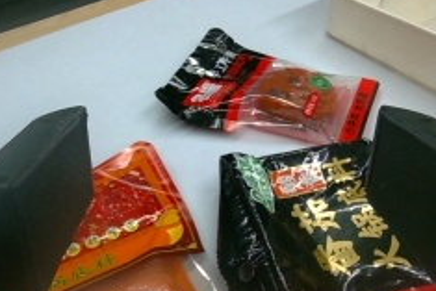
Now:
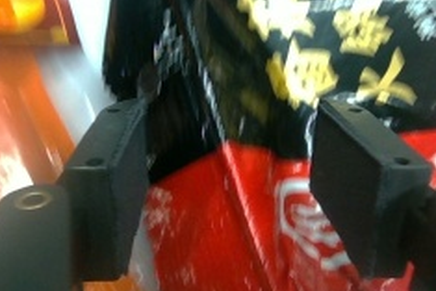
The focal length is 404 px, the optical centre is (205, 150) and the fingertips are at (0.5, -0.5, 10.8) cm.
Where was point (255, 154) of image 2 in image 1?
out of view
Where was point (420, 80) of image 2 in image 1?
[411, 252]
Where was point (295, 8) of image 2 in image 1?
[327, 214]
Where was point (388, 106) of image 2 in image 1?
[394, 272]
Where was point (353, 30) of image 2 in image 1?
[365, 222]
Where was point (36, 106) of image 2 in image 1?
[185, 287]
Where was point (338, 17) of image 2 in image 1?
[354, 215]
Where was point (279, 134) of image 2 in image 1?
out of view
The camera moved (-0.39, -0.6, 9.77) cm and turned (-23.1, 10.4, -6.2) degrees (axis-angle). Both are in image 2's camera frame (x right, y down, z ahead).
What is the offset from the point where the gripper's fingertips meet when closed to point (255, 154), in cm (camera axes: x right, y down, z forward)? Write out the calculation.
Same point in image 1: out of view, so can't triangulate
Depth ≈ 10.1 cm
Right of the camera = (x - centre x) * depth / focal length = (255 - 205) * 10.1 / 404 = 1.2 cm
Down from the camera = (y - centre y) * depth / focal length = (154 - 150) * 10.1 / 404 = 0.1 cm
Offset = (right, down, depth) - fingertips = (1.2, 0.1, 10.1) - (0.5, -0.5, 10.8) = (0.7, 0.6, -0.7) cm
Between the fingers? yes
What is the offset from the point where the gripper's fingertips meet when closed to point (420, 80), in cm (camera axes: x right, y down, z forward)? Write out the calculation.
Same point in image 1: (411, 252)
Lens distortion: small
With the camera's turn undone = (411, 252) rotated by (23.1, -10.4, 6.2) degrees = (319, 101)
Parallax in x = 319 - 420 = -101 px
Pixels from centre = 319 - 205 = 114 px
Depth = (focal length * move right - pixels from centre * move ahead) / parallax = (404 * (-0.39) - 114 * 9.77) / (-101) = (-157.56 - 1113.78) / (-101) = -1271.34 / (-101) = 12.6 cm
Right of the camera = (x - centre x) * depth / focal length = (420 - 205) * 12.6 / 404 = 6.7 cm
Down from the camera = (y - centre y) * depth / focal length = (80 - 150) * 12.6 / 404 = -2.2 cm
Offset = (right, down, depth) - fingertips = (6.7, -2.2, 12.6) - (0.5, -0.5, 10.8) = (6.2, -1.7, 1.8) cm
Between the fingers? no
